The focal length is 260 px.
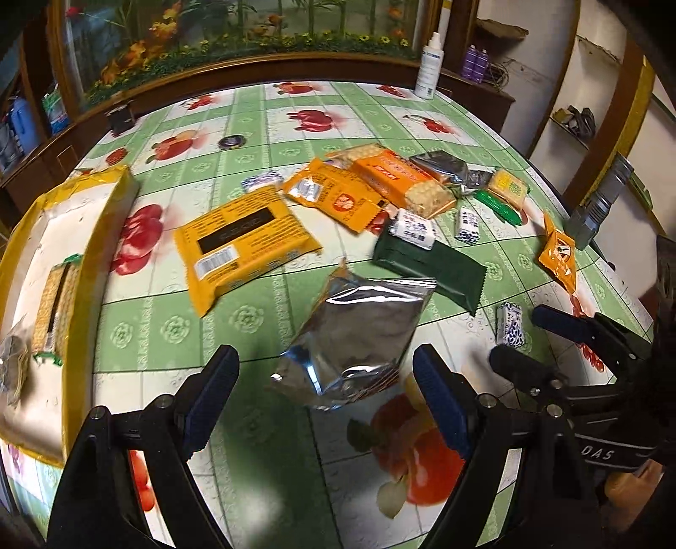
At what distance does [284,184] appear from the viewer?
0.217 meters

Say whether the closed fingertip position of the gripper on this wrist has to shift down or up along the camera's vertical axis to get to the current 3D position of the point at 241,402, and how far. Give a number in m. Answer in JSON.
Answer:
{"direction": "down", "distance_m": 0.036}

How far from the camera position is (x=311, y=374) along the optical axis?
0.417ft

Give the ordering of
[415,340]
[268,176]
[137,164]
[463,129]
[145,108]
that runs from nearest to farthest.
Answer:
[415,340]
[268,176]
[137,164]
[463,129]
[145,108]

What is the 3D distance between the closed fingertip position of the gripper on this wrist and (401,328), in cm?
4.3

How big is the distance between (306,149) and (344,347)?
9.18 inches

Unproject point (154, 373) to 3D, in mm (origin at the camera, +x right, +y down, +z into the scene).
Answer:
(-109, 62, 133)

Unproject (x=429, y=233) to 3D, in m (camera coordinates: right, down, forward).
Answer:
(0.075, -0.031, 0.175)

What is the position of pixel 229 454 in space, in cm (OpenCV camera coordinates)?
(-5.3, 9.8, 11.2)

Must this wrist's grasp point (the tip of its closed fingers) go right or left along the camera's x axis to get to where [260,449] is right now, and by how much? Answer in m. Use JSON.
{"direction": "left", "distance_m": 0.035}

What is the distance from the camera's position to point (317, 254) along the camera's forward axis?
0.622 ft

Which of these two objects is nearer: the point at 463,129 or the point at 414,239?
the point at 414,239

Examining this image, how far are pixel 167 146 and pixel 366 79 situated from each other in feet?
3.674

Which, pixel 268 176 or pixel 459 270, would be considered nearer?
pixel 459 270

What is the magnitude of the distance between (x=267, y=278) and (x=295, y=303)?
28 mm

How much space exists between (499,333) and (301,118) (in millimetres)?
360

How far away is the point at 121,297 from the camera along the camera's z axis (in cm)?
15.9

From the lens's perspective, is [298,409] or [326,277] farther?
[326,277]

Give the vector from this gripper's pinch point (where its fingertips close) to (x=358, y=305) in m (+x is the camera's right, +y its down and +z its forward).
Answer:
(0.018, -0.019, 0.013)

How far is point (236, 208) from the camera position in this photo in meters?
0.186

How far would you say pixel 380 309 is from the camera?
0.143 metres

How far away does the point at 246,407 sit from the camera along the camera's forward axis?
12.9cm

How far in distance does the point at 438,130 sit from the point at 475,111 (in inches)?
44.67

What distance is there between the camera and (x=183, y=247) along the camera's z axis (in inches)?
6.86

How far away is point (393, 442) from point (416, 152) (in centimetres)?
31.5

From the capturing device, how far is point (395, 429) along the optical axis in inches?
4.93

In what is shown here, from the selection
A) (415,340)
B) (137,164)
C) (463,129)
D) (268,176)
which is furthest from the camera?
(463,129)
